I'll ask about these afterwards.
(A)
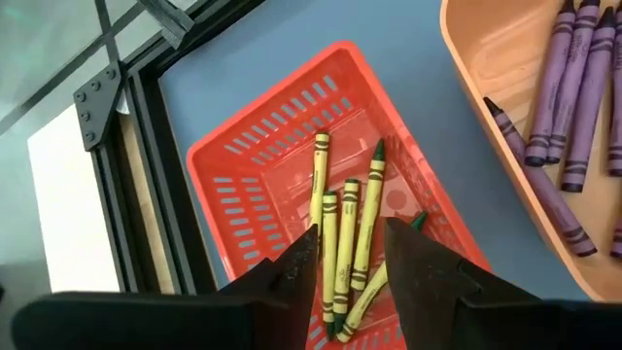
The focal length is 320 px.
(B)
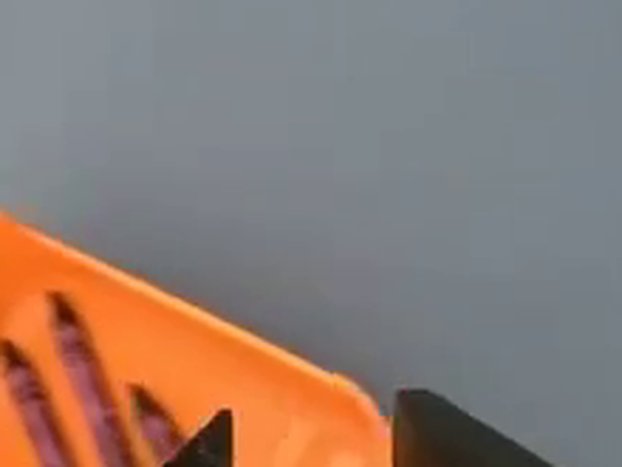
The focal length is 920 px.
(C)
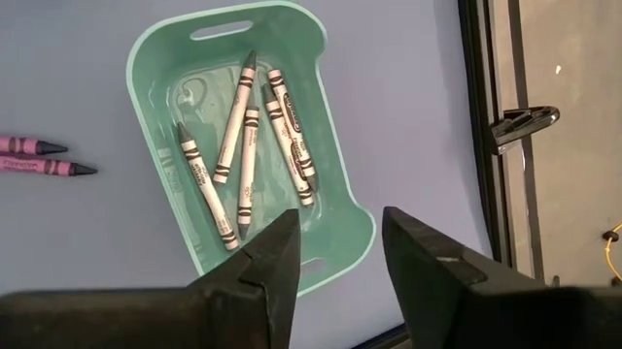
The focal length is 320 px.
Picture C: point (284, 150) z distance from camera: 23 centimetres
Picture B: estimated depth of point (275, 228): 27 centimetres
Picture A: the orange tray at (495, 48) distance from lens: 17 centimetres
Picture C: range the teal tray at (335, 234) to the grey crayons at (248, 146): 8 centimetres
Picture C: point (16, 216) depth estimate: 18 centimetres
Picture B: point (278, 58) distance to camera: 28 centimetres
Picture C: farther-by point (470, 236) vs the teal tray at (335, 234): 9 centimetres
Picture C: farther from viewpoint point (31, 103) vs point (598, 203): point (598, 203)
